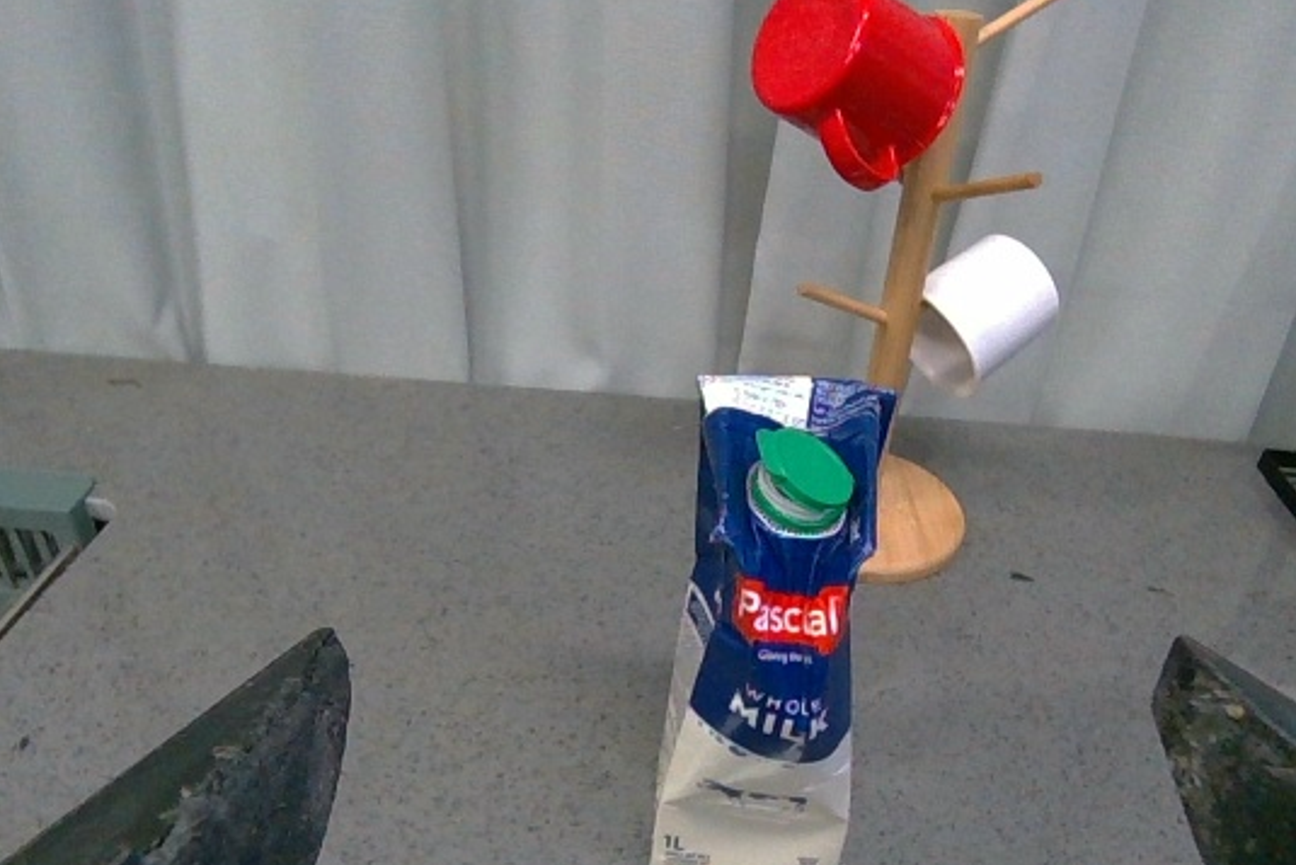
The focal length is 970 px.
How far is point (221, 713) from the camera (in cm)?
8.2
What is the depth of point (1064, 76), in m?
0.580
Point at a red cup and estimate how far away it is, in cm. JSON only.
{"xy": [858, 69], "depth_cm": 40.0}
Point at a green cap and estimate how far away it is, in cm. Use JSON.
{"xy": [805, 485], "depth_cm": 28.8}
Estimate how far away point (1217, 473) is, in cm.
68.4
